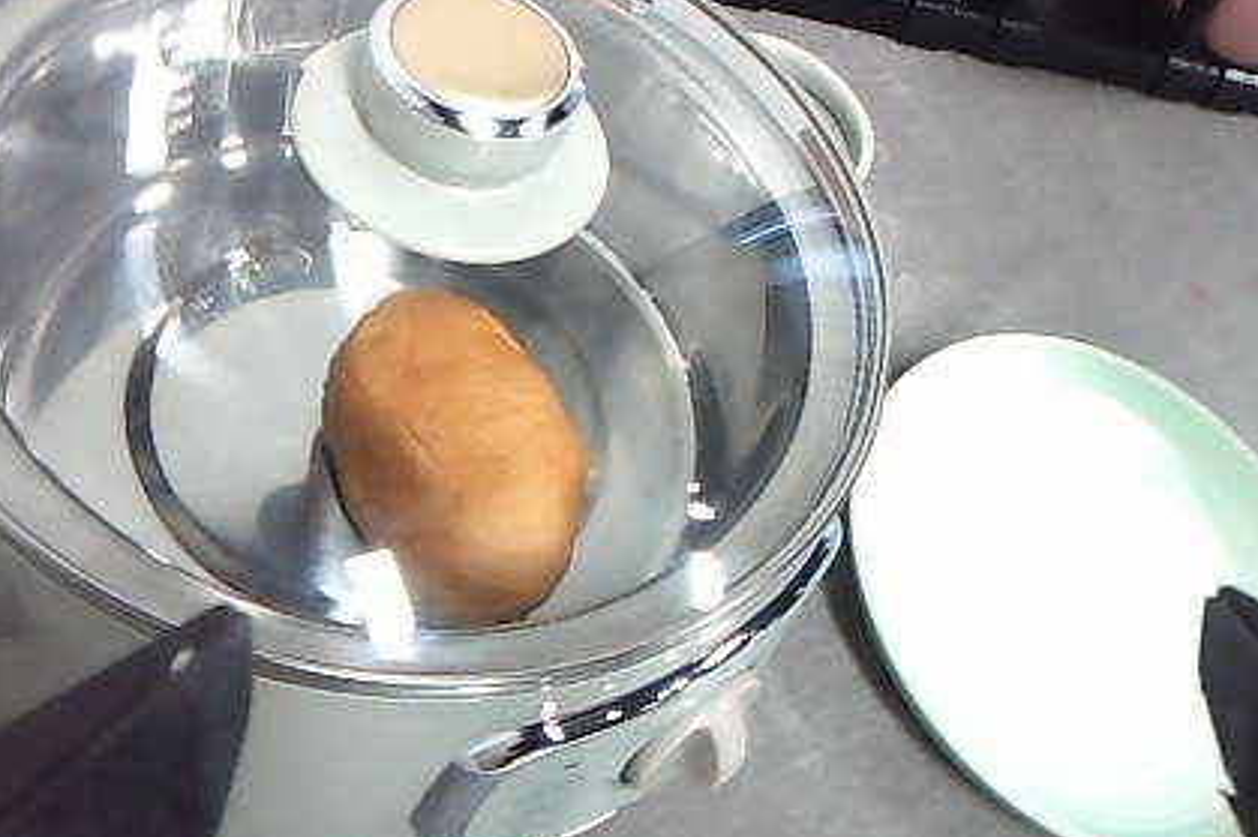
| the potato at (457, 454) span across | 6 centimeters |
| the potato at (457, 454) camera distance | 34 centimeters |
